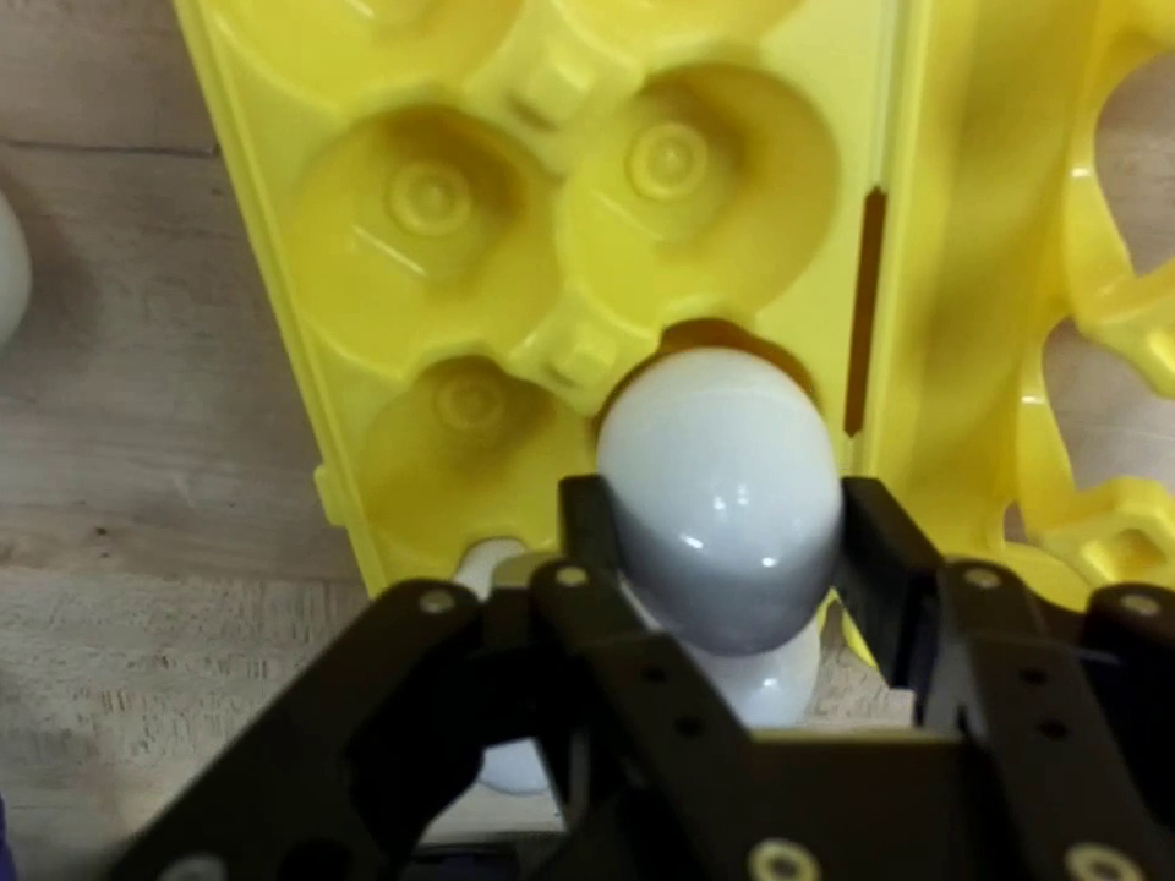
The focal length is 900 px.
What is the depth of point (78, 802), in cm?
27.5
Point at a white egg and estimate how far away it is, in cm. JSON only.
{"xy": [716, 450], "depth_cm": 15.1}
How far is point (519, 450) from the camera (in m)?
0.190
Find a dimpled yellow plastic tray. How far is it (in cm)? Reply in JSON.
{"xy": [569, 187], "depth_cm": 15.4}
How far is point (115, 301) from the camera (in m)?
0.184
